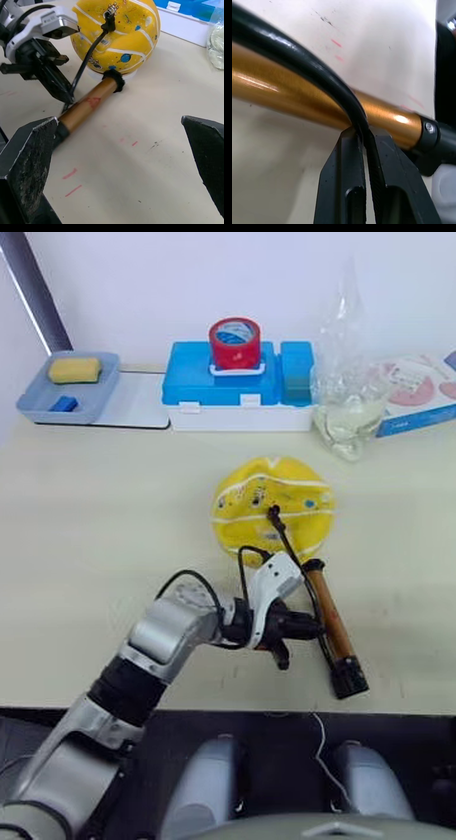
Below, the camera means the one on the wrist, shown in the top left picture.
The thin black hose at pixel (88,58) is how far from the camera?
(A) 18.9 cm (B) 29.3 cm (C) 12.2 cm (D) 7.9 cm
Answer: B
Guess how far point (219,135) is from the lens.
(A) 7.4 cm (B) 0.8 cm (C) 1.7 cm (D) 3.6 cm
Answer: A
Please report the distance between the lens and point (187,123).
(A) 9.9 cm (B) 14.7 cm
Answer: A
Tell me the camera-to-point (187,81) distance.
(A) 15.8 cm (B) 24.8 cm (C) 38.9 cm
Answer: C
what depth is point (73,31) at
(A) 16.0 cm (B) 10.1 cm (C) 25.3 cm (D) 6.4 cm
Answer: C
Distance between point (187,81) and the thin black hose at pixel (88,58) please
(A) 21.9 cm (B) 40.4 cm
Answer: A
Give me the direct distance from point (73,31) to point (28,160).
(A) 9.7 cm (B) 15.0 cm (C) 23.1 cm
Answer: C
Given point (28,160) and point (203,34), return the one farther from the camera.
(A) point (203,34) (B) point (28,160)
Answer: A
